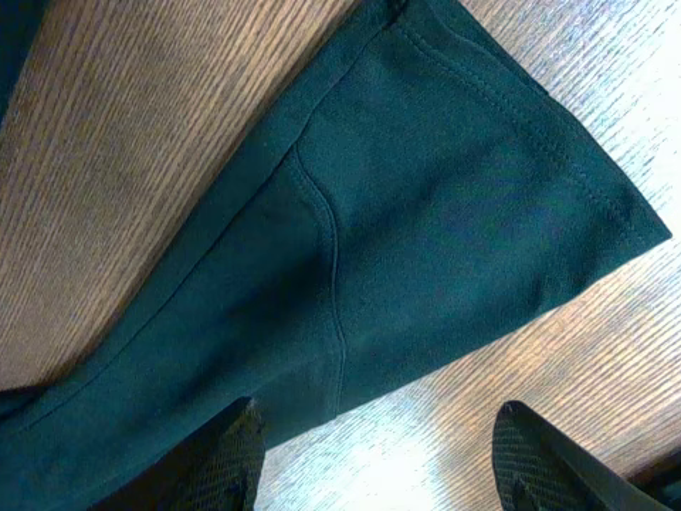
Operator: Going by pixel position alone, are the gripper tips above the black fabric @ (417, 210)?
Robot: No.
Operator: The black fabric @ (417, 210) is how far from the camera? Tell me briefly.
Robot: Looks like 0.170 metres.
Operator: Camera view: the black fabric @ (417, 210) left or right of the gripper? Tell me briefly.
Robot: Right, as far as I can tell.
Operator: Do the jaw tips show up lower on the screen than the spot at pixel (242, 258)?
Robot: Yes.
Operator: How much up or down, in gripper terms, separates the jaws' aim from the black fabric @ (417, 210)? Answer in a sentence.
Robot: Offset is 0.015 metres up.
